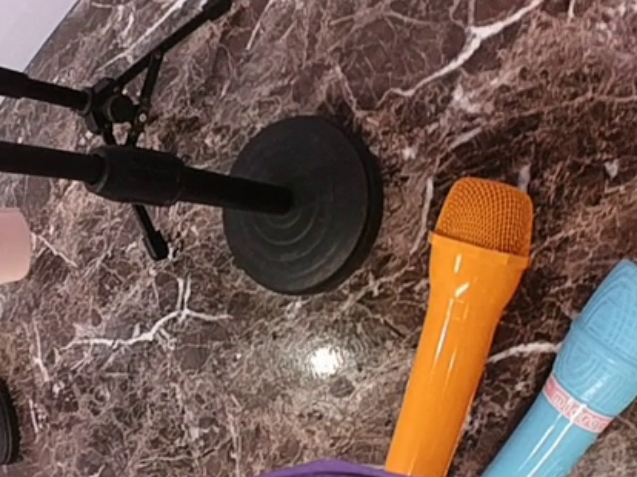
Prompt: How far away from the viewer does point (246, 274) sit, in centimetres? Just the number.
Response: 34.6

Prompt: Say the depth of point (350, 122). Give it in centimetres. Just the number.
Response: 31.1

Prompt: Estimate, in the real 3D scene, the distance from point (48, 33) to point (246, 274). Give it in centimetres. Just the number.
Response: 44.6

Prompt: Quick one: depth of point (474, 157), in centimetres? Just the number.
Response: 26.9

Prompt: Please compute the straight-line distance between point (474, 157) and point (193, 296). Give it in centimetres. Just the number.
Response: 21.8

